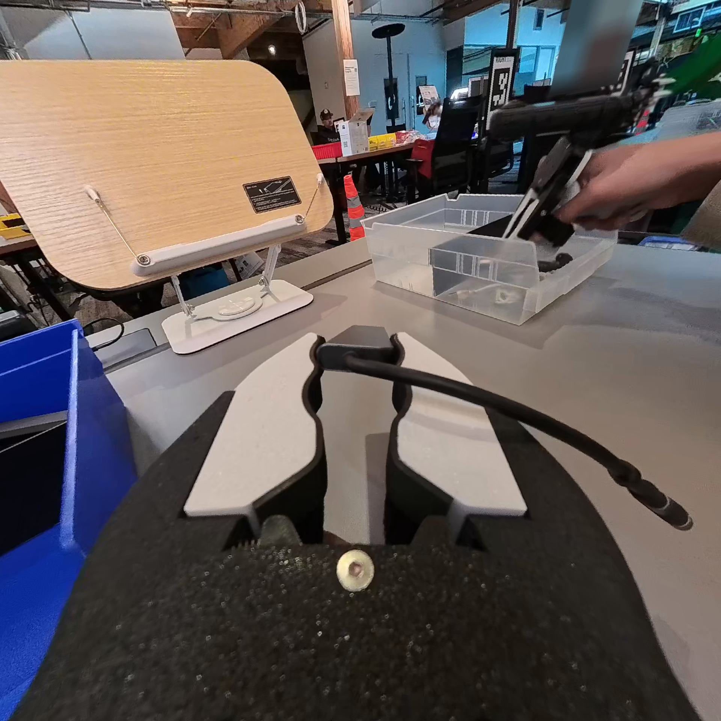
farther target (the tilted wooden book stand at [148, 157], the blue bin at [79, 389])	the tilted wooden book stand
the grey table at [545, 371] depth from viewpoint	29.5 centimeters
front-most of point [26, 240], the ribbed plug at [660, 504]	the ribbed plug at [660, 504]
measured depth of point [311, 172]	43.9 centimeters
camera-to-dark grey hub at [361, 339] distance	11.7 centimeters
